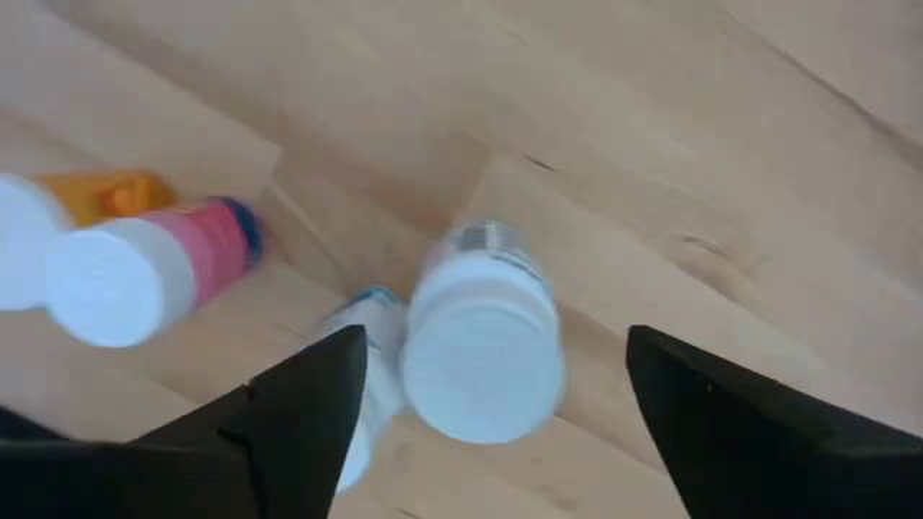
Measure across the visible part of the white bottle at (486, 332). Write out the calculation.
Actual size ≈ 4.2 cm
Edge pixels: (407, 344), (559, 323)
Size in the image = √((559 − 407)² + (344 − 323)²) = 153 px
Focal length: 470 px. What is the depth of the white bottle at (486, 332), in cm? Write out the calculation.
Depth = focal length × actual size ÷ size in the image = 470 × 4.2 ÷ 153 = 12.9 cm
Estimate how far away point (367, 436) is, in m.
0.145
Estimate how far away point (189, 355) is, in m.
0.234
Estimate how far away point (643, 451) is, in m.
0.239
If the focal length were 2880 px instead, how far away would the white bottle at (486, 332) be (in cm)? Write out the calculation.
Depth = focal length × actual size ÷ size in the image = 2880 × 4.2 ÷ 153 = 79.1 cm
